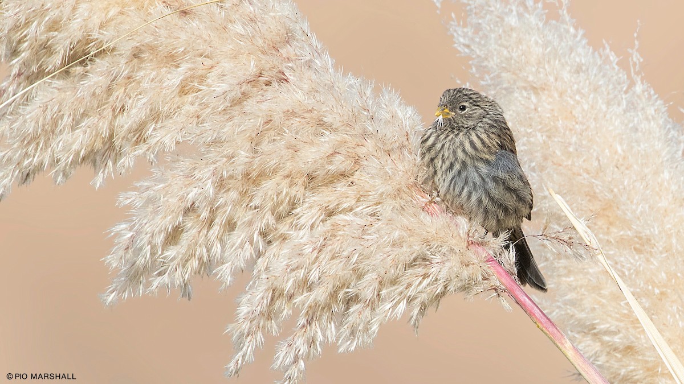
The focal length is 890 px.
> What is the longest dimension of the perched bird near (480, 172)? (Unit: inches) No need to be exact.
4
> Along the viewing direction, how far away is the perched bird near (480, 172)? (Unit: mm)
445
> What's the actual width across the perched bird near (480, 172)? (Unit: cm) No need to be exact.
4
